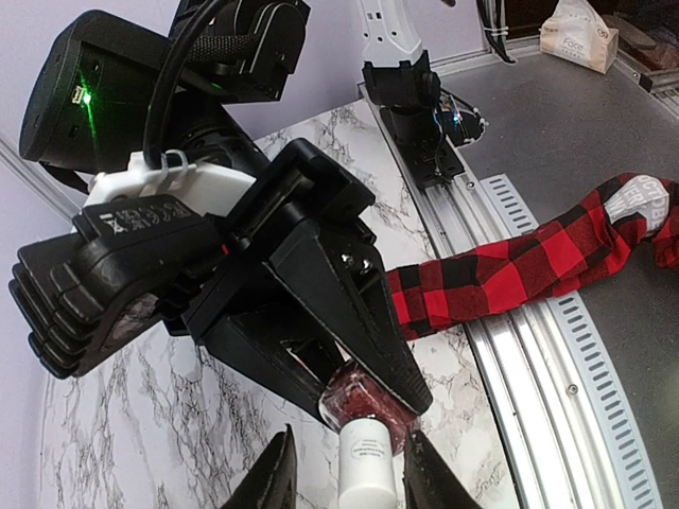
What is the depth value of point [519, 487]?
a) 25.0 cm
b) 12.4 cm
a
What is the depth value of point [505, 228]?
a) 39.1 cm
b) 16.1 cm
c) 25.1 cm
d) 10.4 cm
a
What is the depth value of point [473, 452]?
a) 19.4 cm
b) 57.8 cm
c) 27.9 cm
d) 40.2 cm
c
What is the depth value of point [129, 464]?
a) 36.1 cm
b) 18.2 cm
a
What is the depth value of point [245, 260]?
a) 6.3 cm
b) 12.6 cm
b
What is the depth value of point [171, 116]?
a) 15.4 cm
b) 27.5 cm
a
